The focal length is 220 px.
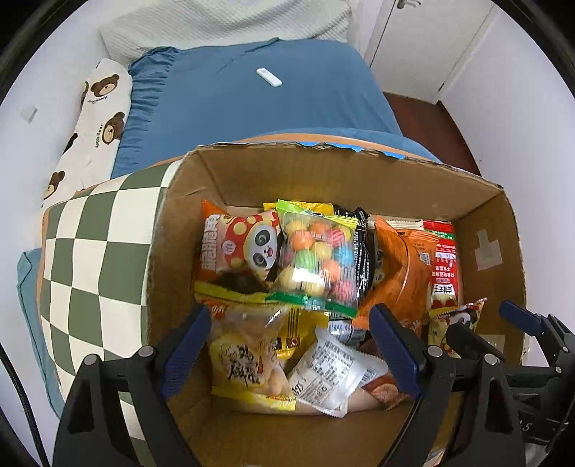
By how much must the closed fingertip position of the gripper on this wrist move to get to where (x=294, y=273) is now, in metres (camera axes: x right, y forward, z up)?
(0.000, 0.038, 0.014)

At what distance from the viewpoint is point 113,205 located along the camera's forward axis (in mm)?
238

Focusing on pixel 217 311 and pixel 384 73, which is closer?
pixel 217 311

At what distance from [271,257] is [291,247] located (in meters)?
0.019

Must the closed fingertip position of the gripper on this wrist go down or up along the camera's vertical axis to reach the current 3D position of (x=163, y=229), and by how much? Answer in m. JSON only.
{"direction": "up", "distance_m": 0.046}

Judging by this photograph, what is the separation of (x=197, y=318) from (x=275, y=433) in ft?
0.537

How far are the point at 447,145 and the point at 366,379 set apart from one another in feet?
6.345

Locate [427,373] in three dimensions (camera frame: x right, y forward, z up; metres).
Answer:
(0.048, 0.061, -0.047)

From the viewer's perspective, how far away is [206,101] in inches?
29.96

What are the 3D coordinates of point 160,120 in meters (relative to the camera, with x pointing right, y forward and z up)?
(-0.578, 0.719, 0.532)

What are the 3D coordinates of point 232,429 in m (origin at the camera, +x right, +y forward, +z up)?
(-0.061, 0.157, -0.181)

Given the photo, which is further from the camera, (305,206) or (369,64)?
(369,64)

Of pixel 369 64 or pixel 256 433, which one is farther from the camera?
pixel 369 64

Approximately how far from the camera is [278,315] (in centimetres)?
16.7

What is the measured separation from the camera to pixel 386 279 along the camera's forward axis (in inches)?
7.42

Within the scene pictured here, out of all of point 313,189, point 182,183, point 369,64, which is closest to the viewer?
point 182,183

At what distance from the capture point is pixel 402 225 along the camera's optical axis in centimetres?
22.9

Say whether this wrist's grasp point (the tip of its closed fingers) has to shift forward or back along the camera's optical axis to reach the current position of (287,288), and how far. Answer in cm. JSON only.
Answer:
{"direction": "forward", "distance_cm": 3.4}

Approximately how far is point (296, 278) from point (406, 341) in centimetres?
10.1

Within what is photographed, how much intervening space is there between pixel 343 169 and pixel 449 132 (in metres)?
2.033

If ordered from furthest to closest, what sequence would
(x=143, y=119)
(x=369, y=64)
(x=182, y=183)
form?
1. (x=369, y=64)
2. (x=143, y=119)
3. (x=182, y=183)

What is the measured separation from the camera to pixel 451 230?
248 mm

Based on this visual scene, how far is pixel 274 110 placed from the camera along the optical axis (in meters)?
0.781

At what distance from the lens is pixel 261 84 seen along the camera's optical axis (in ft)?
2.653

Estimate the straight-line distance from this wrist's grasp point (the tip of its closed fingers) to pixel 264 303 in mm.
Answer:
44

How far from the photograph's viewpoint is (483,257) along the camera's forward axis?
0.693ft

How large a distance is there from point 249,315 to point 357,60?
1.388m
